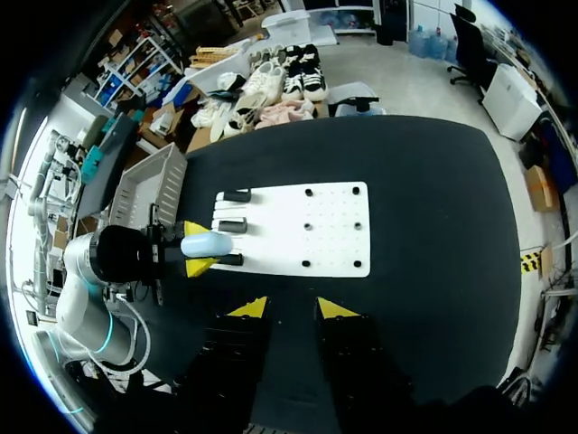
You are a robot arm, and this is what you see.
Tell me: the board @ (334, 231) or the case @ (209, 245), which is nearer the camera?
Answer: the case
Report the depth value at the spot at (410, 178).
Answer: 11.5 inches
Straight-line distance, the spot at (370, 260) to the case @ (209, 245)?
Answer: 9.2 inches
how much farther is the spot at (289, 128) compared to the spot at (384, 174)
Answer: 3.2 inches
